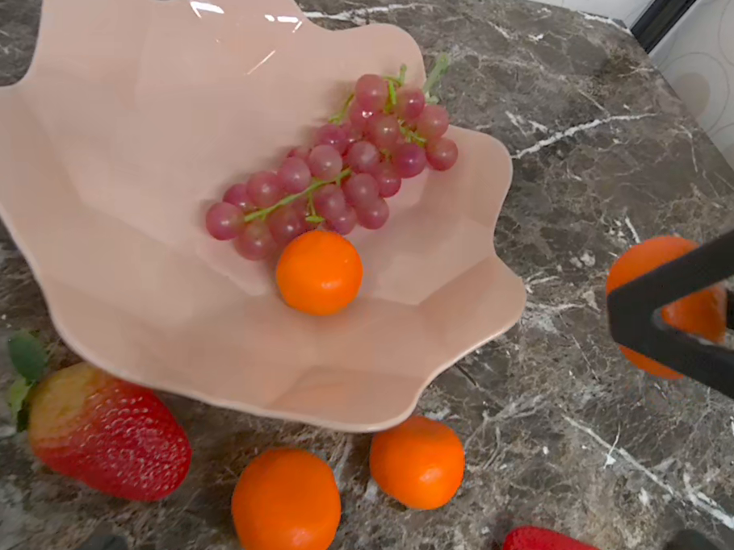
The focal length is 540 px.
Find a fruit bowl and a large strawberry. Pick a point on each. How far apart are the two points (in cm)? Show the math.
Fruit bowl: pixel (169, 94), depth ≈ 29.4 cm
Large strawberry: pixel (105, 434), depth ≈ 19.5 cm
Difference across the image ≈ 14.3 cm
Depth difference = 29.4 - 19.5 = 9.9 cm
Total distance = √(difference across the image² + depth difference²) = √(14.3² + 9.9²) = 17.4 cm
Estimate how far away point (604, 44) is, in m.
0.63
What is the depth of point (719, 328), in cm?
16.5
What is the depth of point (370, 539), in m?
0.24
